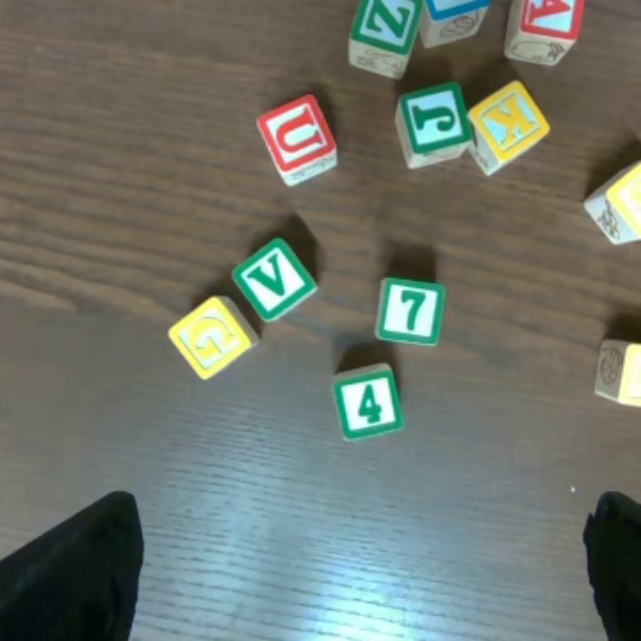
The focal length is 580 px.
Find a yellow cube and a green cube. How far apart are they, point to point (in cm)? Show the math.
Yellow cube: pixel (210, 335), depth ~ 27.9 cm
Green cube: pixel (275, 282), depth ~ 27.9 cm
Gap across the image ~ 4.0 cm
Depth gap = 27.9 - 27.9 = 0.0 cm
Distance = sqrt(gap across the image**2 + depth gap**2) = sqrt(4.0**2 + 0.0**2) = 4.0 cm
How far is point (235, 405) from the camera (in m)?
0.31
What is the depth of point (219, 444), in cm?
31.1
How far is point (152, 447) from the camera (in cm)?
31.1
